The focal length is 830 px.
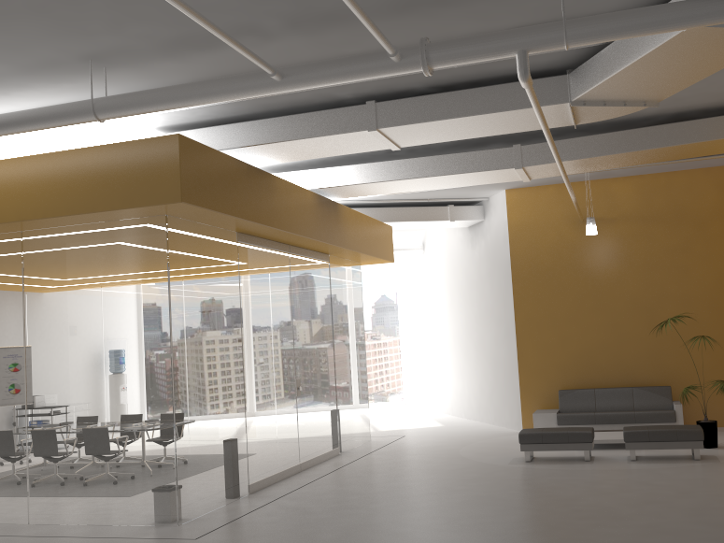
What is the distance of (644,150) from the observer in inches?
420

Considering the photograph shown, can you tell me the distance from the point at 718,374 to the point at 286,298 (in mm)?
7716

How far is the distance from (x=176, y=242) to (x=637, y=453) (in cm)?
715

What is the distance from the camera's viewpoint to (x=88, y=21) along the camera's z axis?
22.0 feet

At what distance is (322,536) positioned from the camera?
777cm

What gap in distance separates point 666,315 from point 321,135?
8.19m

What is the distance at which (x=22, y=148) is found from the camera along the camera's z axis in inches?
409

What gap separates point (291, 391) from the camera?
11.8 metres

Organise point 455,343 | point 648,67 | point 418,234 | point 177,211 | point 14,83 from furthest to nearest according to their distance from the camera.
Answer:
point 418,234, point 455,343, point 177,211, point 14,83, point 648,67

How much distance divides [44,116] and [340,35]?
2855 millimetres

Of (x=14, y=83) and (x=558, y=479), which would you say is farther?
(x=558, y=479)

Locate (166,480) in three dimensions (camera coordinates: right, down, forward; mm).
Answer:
(-2050, 2198, 8690)

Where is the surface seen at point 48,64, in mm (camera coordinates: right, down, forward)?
(-2878, -1901, 7607)

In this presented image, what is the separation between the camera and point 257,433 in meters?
10.6

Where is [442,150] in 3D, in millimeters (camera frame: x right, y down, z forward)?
(1168, -1752, 12051)

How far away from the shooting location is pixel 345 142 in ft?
31.4

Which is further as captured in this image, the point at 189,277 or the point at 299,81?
the point at 189,277

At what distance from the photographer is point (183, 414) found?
29.2ft

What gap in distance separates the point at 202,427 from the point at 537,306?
7.88 m

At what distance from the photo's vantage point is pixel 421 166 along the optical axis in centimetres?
1154

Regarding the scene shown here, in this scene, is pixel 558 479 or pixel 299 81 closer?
pixel 299 81

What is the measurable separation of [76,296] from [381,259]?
22.7ft

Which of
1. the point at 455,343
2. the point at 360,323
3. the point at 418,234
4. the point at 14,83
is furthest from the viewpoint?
the point at 418,234
